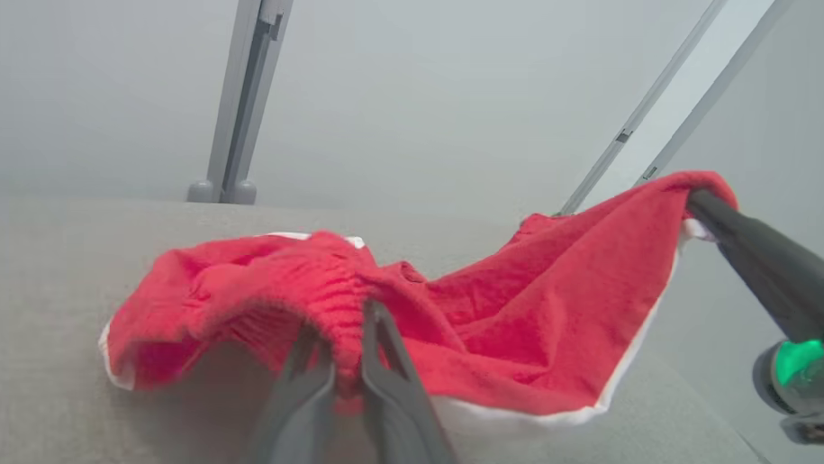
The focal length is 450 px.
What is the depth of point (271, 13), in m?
0.581
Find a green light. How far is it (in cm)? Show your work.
Pixel: (797, 355)
Endpoints: (775, 370), (816, 339)
Span in pixels = √((816 - 775)² + (370 - 339)²) = 51 px
True span ≈ 2.0 cm
Depth = focal length · true span / span in pixels = 450 · 2.0 / 51 = 17.6 cm
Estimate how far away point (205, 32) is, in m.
0.550
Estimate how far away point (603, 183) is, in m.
1.161
